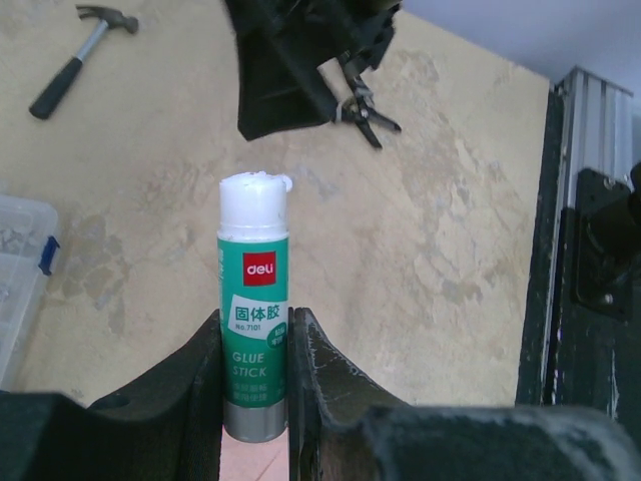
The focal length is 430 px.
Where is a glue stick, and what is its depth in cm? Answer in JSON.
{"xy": [254, 217], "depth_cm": 11.0}
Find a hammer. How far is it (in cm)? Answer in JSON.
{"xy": [50, 99], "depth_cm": 42.9}
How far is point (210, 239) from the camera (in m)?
0.415
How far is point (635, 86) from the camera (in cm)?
64.1
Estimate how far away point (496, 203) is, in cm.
51.6
